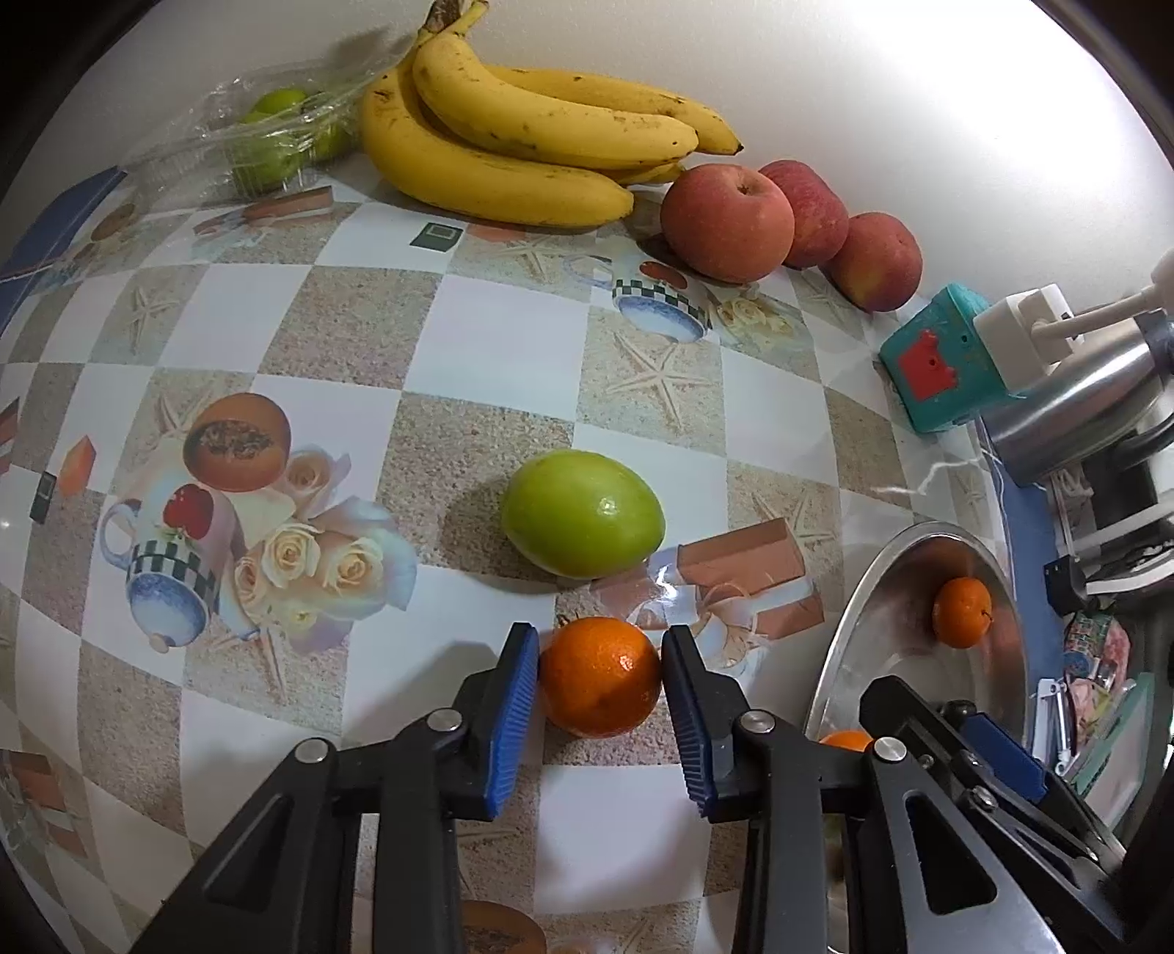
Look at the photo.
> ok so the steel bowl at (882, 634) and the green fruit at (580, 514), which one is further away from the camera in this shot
steel bowl
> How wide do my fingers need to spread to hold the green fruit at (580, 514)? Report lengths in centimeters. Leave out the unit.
5.1
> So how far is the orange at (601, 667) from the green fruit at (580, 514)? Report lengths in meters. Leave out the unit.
0.042
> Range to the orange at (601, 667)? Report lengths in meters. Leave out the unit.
0.114
